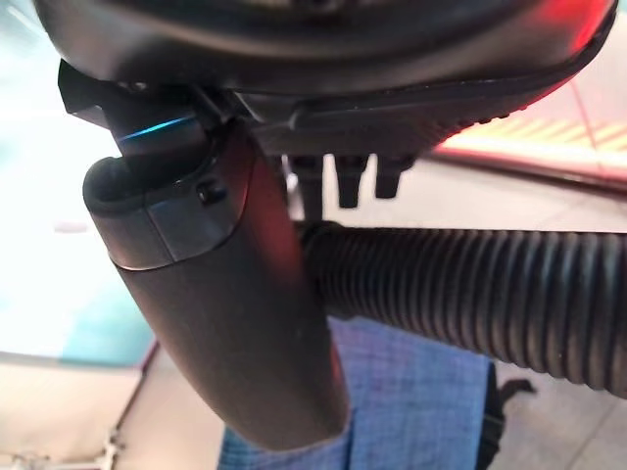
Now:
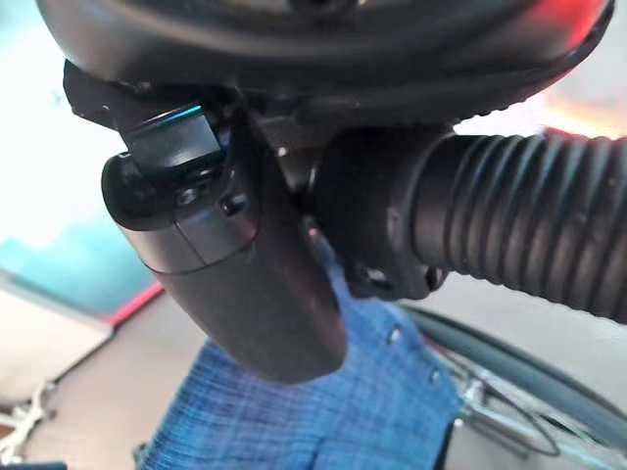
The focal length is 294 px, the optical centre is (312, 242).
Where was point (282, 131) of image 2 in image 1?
on the gripper
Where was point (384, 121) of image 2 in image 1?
on the gripper
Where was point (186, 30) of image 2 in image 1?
on the gripper
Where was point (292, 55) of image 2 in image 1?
on the gripper
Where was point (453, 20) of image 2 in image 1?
on the gripper
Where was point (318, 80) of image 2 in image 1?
on the gripper
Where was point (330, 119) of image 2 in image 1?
on the gripper
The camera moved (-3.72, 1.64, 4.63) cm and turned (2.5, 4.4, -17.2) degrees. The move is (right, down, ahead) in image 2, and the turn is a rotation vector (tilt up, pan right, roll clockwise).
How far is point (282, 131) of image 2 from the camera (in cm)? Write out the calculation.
Same point in image 1: it moves with the camera, so can't triangulate
Depth by eye ≈ 7.2 cm
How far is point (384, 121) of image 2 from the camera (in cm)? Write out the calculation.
Same point in image 1: it moves with the camera, so can't triangulate
Depth by eye ≈ 6.2 cm
